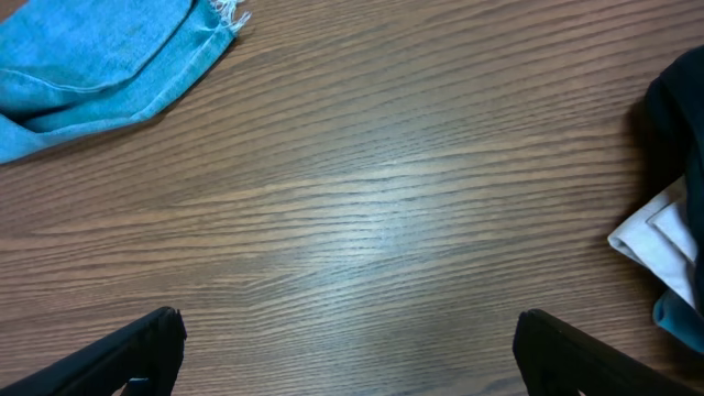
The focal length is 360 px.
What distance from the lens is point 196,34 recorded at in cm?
32.0

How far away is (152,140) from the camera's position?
0.314 metres

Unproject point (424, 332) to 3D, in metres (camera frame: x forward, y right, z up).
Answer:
(0.253, 0.053, -0.097)

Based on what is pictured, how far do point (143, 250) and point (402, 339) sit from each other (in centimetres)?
22.2

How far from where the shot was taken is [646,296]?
0.236m

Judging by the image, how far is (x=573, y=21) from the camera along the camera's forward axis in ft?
0.900

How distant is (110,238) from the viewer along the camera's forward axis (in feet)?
0.997

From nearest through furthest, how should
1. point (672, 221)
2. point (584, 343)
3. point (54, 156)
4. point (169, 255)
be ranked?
point (584, 343), point (672, 221), point (169, 255), point (54, 156)

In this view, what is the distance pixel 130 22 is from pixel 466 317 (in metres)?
0.386

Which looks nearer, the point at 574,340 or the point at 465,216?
the point at 574,340

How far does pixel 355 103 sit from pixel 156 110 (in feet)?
0.585

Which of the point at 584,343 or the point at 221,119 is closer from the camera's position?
the point at 584,343

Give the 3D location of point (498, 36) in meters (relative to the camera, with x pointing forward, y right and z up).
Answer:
(0.281, 0.119, 0.127)

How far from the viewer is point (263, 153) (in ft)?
0.969

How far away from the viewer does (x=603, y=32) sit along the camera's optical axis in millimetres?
269

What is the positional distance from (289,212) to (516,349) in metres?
0.211

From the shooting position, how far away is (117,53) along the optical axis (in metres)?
0.326

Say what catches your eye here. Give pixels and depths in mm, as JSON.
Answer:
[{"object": "dark garment", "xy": [678, 110], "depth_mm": 196}]
